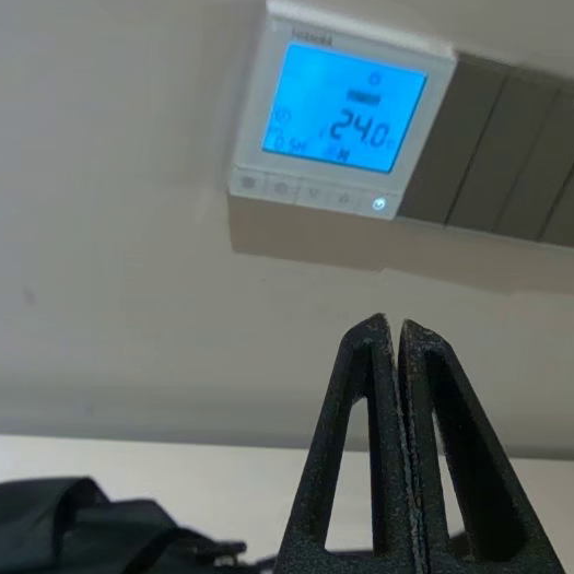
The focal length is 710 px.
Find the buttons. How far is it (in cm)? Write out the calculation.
Location: (313, 192)
Edge pixels: (229, 179), (397, 207)
Apparent span = sqrt((397 - 229)^2 + (207 - 179)^2) = 170 px
Actual span: about 8.4 cm
Depth = focal length * actual span / apparent span = 710 * 8.4 / 170 = 35.1 cm
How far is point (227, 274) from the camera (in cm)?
38.2
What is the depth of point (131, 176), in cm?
33.2
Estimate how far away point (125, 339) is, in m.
0.401
